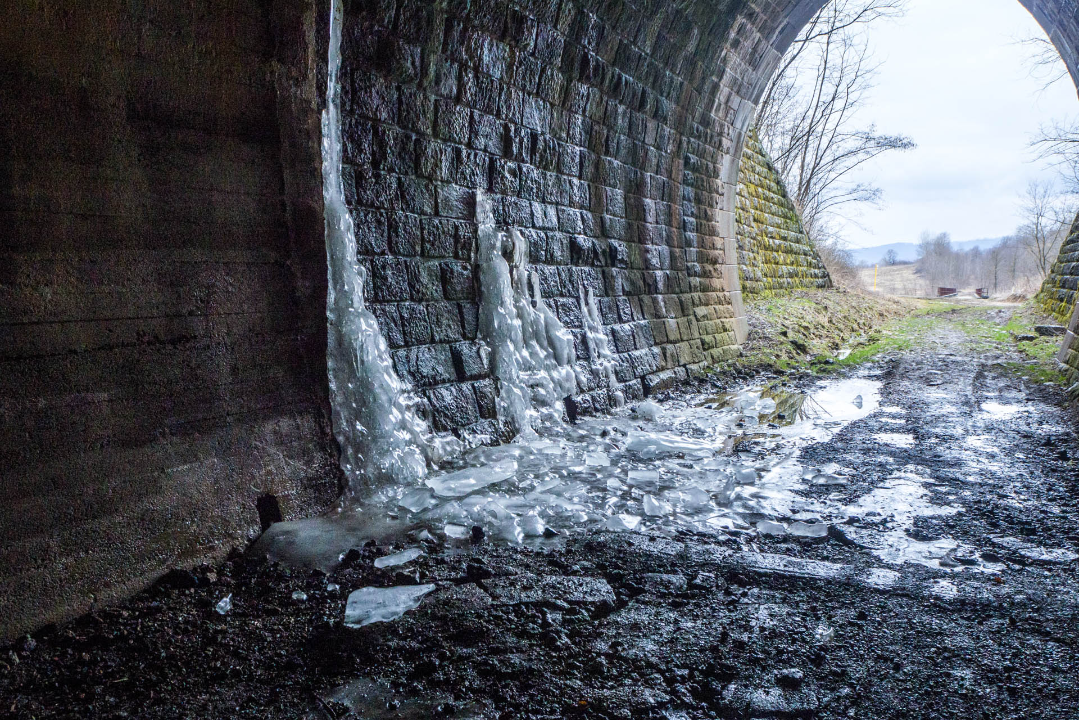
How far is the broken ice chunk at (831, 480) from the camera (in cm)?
428.5
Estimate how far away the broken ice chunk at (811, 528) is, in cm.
342.2
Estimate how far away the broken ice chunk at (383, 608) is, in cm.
267.6
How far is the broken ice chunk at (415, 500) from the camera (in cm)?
389.8
